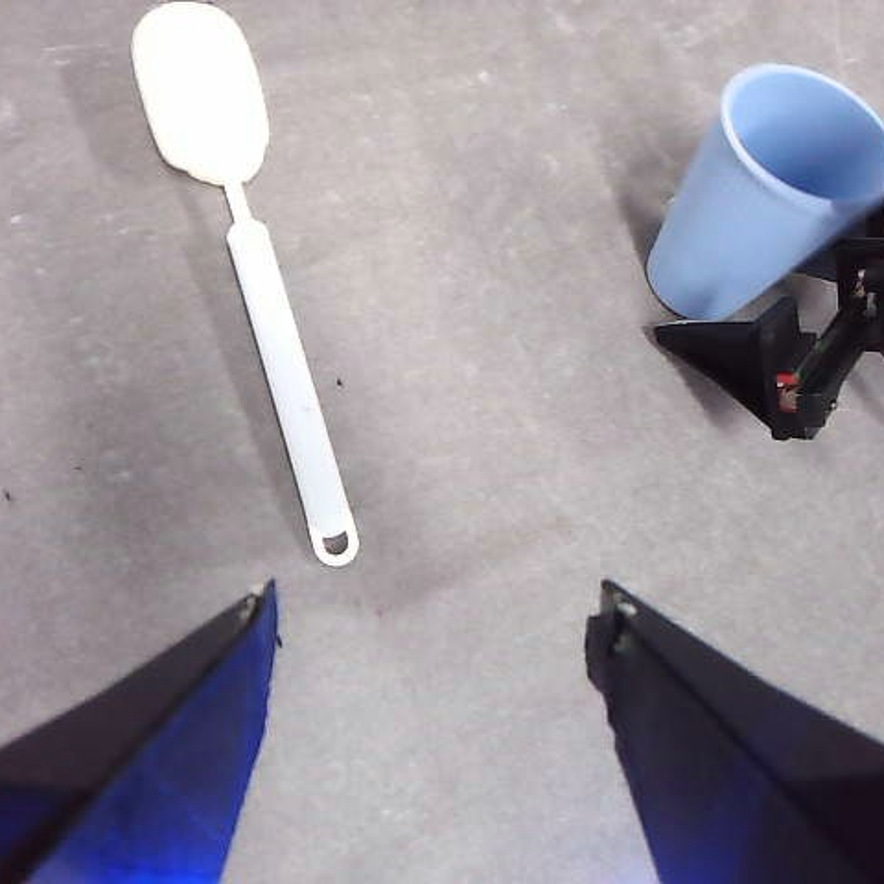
If you guide a person facing the camera toward the cup by clock directions, with 12 straight ahead, is it closer to 9 o'clock or 3 o'clock?
=> 9 o'clock
If the gripper moved sideways into the cup, which side of the gripper, right or left, would lead into the contact, as the camera sees it?
=> right
